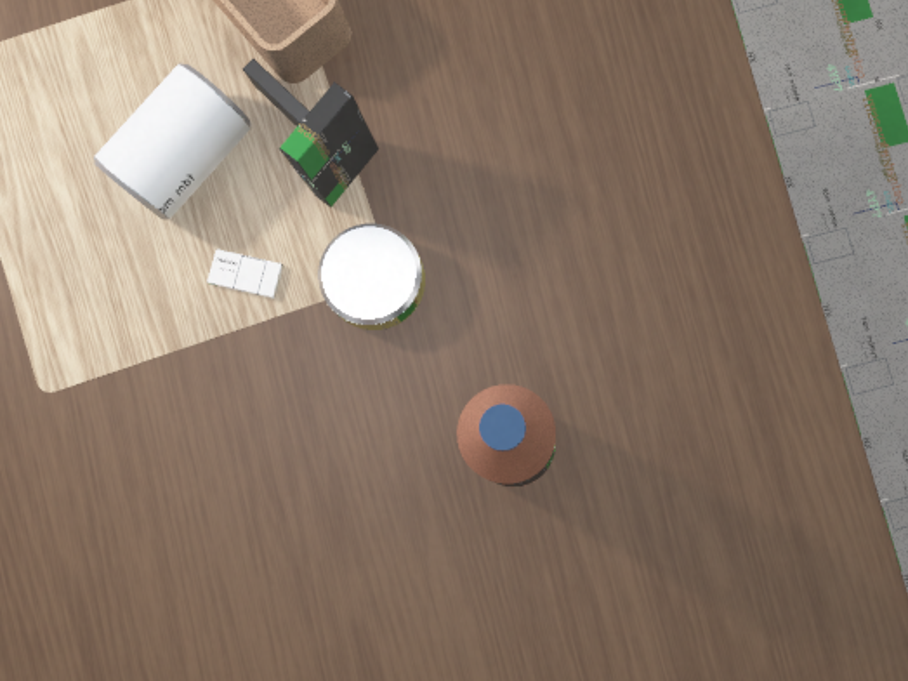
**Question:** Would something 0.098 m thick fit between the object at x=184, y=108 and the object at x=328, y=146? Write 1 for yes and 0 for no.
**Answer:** 0

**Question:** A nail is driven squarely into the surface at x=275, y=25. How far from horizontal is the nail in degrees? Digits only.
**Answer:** 90

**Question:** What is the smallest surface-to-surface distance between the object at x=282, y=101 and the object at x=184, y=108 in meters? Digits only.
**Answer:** 0.026

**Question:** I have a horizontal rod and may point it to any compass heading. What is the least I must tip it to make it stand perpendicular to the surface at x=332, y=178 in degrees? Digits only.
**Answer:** 0

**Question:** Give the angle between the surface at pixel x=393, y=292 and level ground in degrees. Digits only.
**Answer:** 0

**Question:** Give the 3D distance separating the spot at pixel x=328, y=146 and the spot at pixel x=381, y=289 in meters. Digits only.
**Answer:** 0.119

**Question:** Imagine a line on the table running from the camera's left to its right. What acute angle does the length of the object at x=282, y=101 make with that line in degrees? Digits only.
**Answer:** 45

